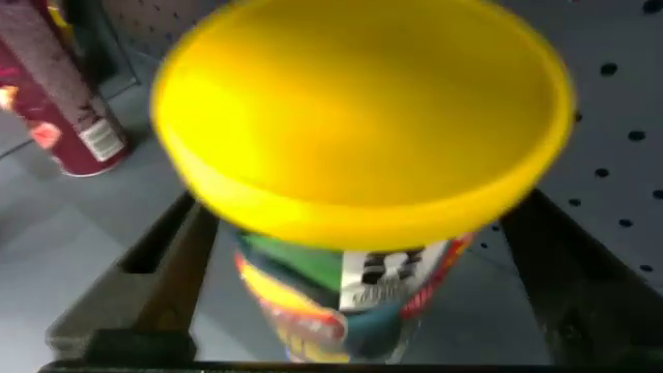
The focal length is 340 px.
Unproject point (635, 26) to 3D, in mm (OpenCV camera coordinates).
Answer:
(128, -69, 145)

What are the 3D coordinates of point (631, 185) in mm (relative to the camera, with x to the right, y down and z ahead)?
(160, -2, 183)

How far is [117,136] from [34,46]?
0.10 metres

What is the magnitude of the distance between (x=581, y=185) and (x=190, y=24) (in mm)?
330

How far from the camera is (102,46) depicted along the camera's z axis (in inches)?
15.95

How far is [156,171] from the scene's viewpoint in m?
0.33

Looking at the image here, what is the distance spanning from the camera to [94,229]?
283 millimetres

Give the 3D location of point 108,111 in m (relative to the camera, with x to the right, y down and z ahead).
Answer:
(-0.202, -0.070, 0.306)

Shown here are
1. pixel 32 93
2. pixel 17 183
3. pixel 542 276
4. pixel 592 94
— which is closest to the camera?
pixel 542 276

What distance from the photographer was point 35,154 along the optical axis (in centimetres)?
33.6

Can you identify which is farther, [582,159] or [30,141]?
[30,141]

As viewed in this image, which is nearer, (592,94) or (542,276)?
(542,276)

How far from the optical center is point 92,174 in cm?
31.6

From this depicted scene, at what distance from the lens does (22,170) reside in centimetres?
32.2

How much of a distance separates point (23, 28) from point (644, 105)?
1.190 ft

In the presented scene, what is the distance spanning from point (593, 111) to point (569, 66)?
26 millimetres

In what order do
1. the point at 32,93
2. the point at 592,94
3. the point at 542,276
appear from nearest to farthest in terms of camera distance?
the point at 542,276
the point at 592,94
the point at 32,93

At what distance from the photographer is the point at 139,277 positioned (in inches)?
3.06

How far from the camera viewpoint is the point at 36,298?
0.24 meters

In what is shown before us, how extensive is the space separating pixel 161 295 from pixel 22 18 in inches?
10.22

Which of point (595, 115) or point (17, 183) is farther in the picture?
point (17, 183)

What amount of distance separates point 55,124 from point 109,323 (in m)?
0.28

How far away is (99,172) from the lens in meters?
0.32
